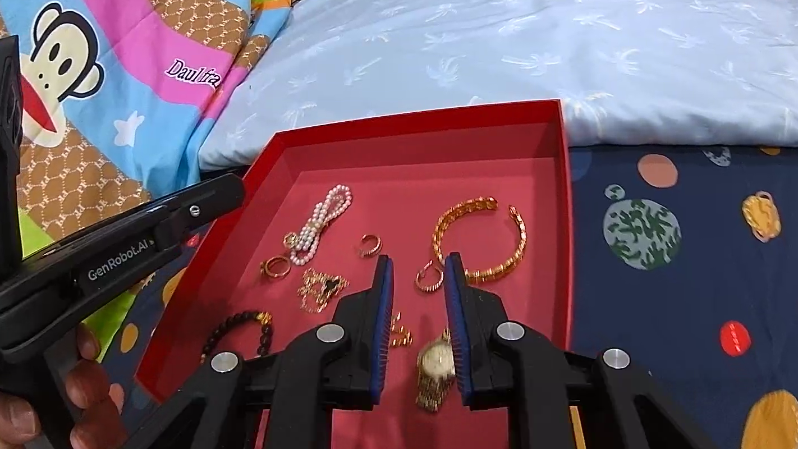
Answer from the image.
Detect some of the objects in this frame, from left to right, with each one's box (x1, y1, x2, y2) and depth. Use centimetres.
1. black bead bracelet: [201, 310, 273, 361], 20.9 cm
2. pearl bracelet: [283, 184, 352, 266], 24.4 cm
3. gold earring: [389, 312, 413, 347], 18.1 cm
4. gold watch: [416, 329, 456, 413], 15.1 cm
5. gold bracelet: [432, 197, 526, 282], 22.5 cm

